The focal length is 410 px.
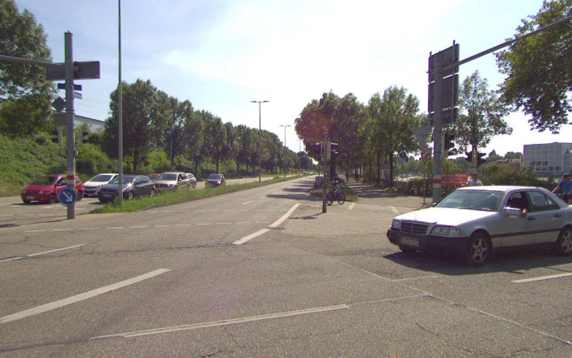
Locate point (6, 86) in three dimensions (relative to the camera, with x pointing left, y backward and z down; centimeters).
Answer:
(2134, -2883, -686)

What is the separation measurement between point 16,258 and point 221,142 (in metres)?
64.8

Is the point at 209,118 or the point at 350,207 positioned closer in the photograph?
the point at 350,207

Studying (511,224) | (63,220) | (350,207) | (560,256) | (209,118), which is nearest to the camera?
(511,224)

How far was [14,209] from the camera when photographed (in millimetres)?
16178

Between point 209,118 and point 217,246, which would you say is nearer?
point 217,246

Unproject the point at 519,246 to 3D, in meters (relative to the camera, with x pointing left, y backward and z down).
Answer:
(-4.37, -8.21, 1.23)

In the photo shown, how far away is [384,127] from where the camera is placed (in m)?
37.7

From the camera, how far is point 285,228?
1218cm

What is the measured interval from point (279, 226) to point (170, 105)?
49771mm

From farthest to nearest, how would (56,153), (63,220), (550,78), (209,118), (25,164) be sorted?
1. (209,118)
2. (56,153)
3. (25,164)
4. (550,78)
5. (63,220)

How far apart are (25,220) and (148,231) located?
5551 millimetres

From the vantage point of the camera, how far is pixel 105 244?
8769mm

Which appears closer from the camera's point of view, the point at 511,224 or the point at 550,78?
the point at 511,224

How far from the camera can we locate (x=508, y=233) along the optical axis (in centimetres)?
801

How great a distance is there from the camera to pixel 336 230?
12137 millimetres

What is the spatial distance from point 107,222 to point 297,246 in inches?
280

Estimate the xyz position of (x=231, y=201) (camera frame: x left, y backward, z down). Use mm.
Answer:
(3211, -23241, 1229)

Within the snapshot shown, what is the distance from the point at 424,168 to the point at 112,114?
32459mm

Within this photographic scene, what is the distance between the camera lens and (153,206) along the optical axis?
18.1m

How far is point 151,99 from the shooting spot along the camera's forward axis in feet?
151

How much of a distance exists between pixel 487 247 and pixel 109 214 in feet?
41.9

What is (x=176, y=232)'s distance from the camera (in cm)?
1078
